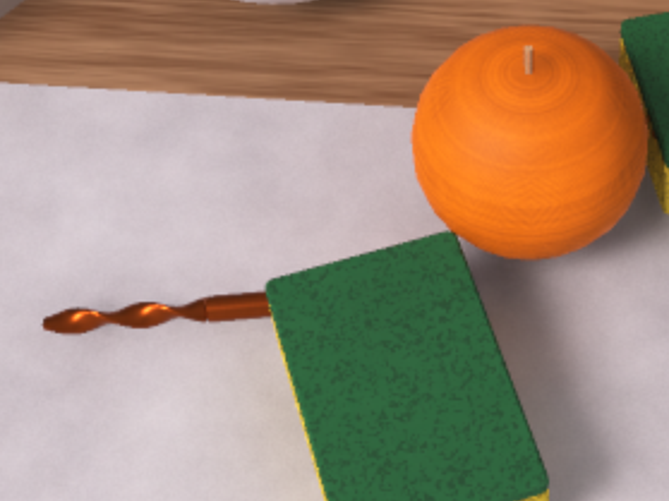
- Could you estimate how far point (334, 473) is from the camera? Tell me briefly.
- Roughly 483 mm.
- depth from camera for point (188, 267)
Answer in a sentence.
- I'd estimate 565 mm.
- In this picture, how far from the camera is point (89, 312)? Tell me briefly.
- 549 mm or so.
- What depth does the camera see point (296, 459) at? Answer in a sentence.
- I'd estimate 522 mm.
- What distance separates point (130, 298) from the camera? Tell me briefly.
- 560 mm.
